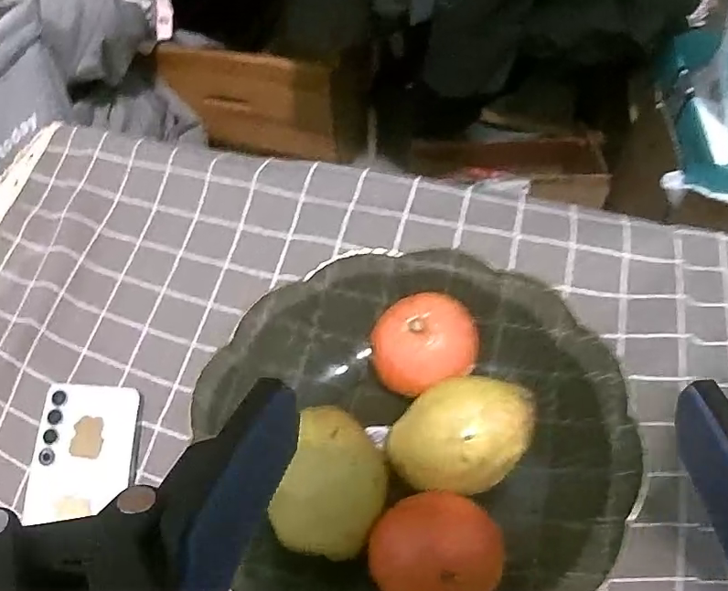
### Which sits closer to the camera, the point at (x=679, y=320) or the point at (x=696, y=137), in this frame?
point at (x=679, y=320)

### 18 cm — is the point at (x=632, y=267) closer than that to the camera? Answer yes or no.
no

### For this image, determine the depth of the point at (x=441, y=168). Give it in cm. Round it.
80

### Nearer to camera: the point at (x=26, y=228), or the point at (x=687, y=182)?
point at (x=26, y=228)

### What's the camera depth reading for the point at (x=194, y=332), in cm? Round it.
38

